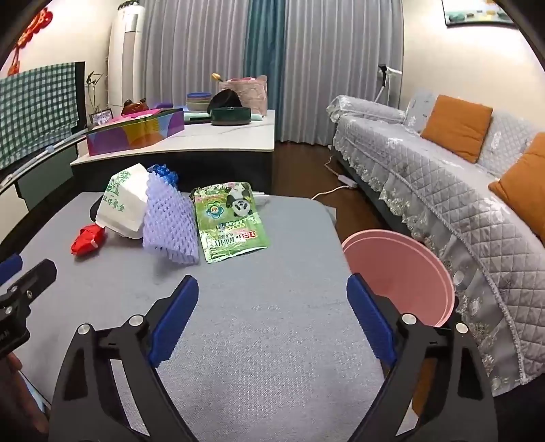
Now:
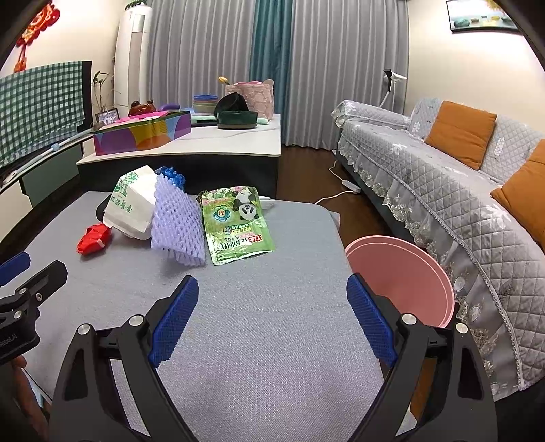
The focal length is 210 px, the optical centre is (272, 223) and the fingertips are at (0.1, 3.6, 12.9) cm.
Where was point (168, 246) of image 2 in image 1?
[161, 245]
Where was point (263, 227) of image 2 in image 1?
[257, 223]
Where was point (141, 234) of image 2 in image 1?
[134, 234]
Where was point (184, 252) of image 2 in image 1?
[177, 250]
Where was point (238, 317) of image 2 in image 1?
[232, 315]
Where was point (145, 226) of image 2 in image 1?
[138, 225]
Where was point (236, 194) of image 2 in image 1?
[229, 190]
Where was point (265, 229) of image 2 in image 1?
[259, 225]
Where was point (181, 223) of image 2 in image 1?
[173, 220]
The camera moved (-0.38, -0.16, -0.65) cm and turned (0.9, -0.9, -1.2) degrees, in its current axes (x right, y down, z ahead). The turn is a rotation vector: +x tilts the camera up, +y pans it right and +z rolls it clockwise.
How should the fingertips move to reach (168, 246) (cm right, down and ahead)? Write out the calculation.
Same point in image 1: (161, 245)
Lens distortion: too large to triangulate
Depth by eye ≈ 23.3 cm
Right of the camera ≈ -12.7 cm
Down from the camera ≈ 2.9 cm
From the fingertips = (right, down, depth) − fingertips = (-12.7, 2.9, 23.3) − (0.1, 3.6, 12.9) = (-12.8, -0.7, 10.4) cm
Is that point where the fingertips would close? no
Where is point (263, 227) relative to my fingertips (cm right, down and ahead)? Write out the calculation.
Same point in image 1: (257, 223)
Lens distortion: small
Corrected for the turn = (257, 223) rotated by (-0.9, 0.9, 1.2) degrees = (260, 226)
Parallax in x = 260 − 263 = -3 px, too small to triangulate
Depth by eye ≈ 33.3 cm
Right of the camera = (x − centre x) × depth / focal length = (263 − 272) × 33.3 / 210 = -1.4 cm
Down from the camera = (y − centre y) × depth / focal length = (227 − 223) × 33.3 / 210 = 0.6 cm
From the fingertips = (right, down, depth) − fingertips = (-1.4, 0.6, 33.3) − (0.1, 3.6, 12.9) = (-1.5, -3.0, 20.4) cm
Is that point where the fingertips would close? no
